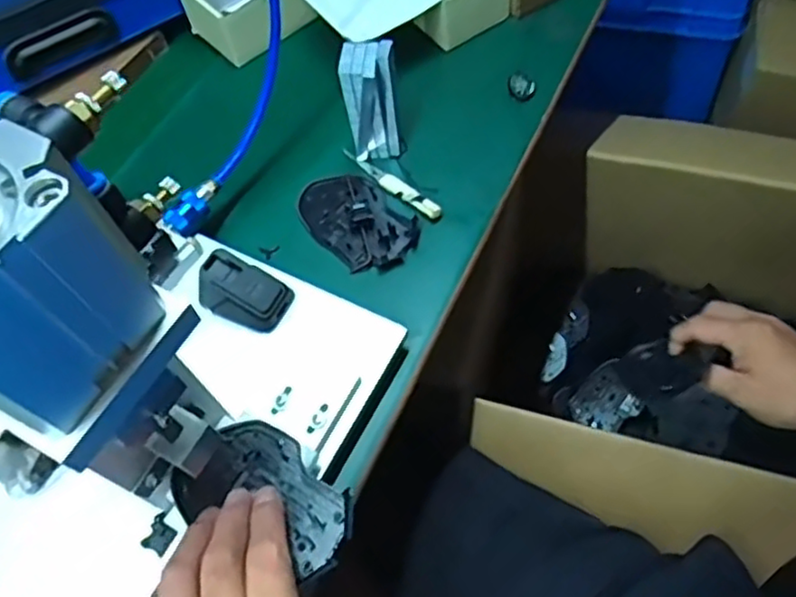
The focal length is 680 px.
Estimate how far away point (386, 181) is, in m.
0.61
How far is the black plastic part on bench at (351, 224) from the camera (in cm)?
59.0
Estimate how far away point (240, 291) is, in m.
0.50
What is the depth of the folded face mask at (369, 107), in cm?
59.5
